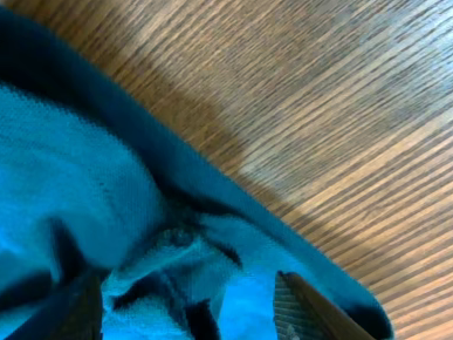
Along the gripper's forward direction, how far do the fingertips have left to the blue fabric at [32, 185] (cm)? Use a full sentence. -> Projected onto the approach axis, the distance from the fingertips to the blue fabric at [32, 185] comes to 3.4 centimetres.
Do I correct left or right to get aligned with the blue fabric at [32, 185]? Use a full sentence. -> Horizontally, the blue fabric at [32, 185] is offset from the gripper to the left.
